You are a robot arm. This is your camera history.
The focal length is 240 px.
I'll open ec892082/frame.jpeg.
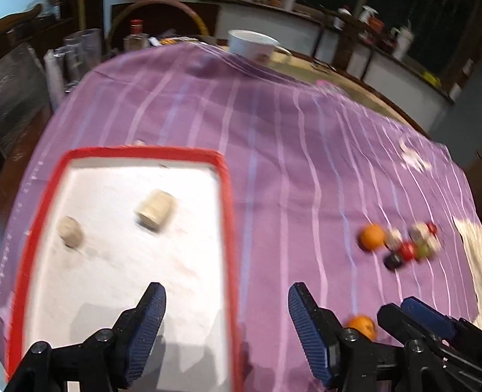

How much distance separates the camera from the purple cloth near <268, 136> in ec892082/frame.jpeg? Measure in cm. 36.5
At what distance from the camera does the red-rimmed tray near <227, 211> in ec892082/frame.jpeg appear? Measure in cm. 23.1
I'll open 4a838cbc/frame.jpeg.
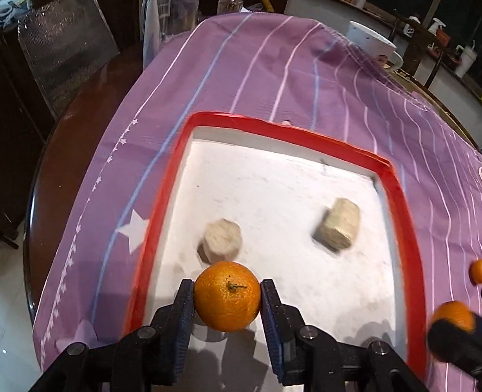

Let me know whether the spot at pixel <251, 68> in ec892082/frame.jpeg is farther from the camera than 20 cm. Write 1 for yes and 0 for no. 1
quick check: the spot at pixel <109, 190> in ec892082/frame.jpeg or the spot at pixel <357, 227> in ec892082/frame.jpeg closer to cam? spot at pixel <109, 190> in ec892082/frame.jpeg
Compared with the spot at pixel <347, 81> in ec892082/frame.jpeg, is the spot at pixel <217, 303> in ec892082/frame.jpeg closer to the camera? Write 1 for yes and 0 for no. 1
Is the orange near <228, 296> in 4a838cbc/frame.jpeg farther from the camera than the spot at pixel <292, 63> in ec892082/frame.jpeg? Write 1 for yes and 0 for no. 0
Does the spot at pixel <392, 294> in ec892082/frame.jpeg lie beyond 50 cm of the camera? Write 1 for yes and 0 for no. 0
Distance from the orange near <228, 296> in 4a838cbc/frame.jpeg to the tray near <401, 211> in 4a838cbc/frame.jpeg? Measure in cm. 18.2
